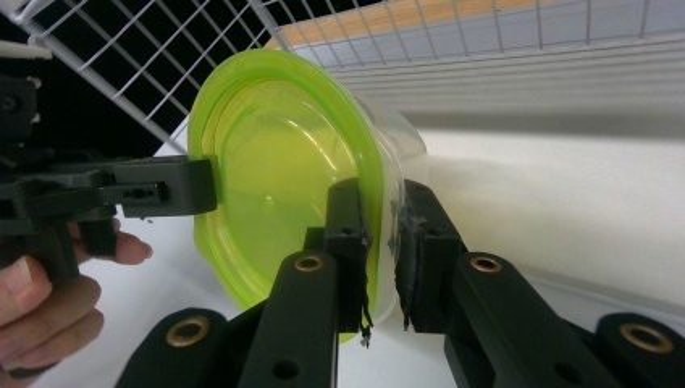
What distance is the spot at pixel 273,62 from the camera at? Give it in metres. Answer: roughly 0.113 m
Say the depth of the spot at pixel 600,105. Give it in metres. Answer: roughly 0.188 m
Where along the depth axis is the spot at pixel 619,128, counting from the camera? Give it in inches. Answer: roughly 6.9 in
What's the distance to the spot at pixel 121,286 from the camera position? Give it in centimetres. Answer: roughly 33.3 cm
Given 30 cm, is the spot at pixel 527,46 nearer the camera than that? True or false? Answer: true
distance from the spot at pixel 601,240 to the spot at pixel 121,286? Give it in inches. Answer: roughly 14.8 in
